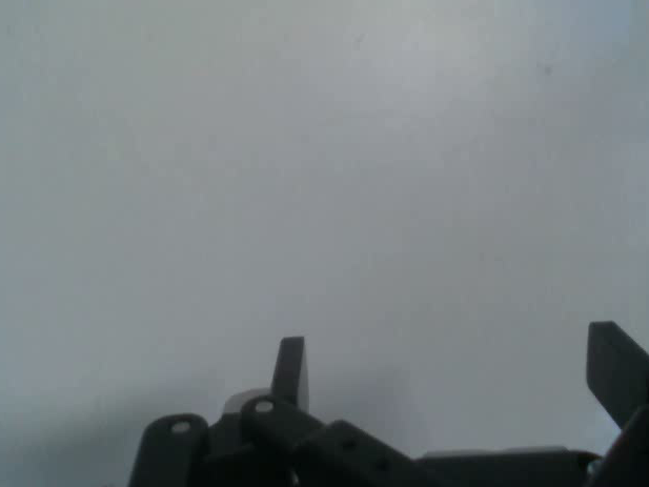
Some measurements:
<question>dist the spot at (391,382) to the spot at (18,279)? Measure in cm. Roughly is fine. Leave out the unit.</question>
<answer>17</answer>
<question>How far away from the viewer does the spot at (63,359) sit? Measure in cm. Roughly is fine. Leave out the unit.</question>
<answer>28</answer>
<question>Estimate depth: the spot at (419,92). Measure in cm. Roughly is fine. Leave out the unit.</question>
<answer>30</answer>
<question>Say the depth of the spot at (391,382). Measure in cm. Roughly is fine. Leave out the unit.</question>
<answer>30</answer>
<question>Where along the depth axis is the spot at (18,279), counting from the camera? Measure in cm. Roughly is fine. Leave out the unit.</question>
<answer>28</answer>
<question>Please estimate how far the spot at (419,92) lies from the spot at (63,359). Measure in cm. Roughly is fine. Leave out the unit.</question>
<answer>20</answer>
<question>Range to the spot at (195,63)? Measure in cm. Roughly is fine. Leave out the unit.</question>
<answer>28</answer>
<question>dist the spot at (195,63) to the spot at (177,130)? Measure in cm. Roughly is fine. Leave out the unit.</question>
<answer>3</answer>
